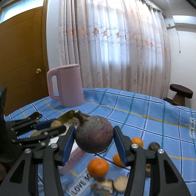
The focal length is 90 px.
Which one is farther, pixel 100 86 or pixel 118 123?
pixel 100 86

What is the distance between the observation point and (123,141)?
80 millimetres

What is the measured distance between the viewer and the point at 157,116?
1.046 ft

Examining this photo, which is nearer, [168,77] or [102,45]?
[102,45]

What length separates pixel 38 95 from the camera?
98.9cm

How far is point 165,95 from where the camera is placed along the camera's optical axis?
6.586ft

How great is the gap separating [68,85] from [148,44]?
1.67 metres

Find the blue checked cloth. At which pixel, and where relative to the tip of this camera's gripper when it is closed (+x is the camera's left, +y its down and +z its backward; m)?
(145, 114), offset (-0.204, 0.022, -0.222)

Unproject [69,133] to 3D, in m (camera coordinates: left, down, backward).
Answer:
(0.032, 0.040, -0.094)

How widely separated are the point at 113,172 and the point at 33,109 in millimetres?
484

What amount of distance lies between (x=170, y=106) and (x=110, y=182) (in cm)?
36.4

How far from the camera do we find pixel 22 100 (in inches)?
33.87

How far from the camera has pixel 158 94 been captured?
179.5 centimetres

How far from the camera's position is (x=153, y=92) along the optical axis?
70.26 inches

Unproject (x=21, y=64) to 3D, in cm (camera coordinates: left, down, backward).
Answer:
(87.4, -40.4, -74.9)

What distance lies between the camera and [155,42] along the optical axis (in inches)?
54.34

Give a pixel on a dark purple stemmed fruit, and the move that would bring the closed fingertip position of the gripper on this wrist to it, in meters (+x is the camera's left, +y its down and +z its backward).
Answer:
[94, 134], offset (-0.002, -0.006, 0.034)

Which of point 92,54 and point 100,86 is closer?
point 92,54

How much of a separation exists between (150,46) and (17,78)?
2124mm
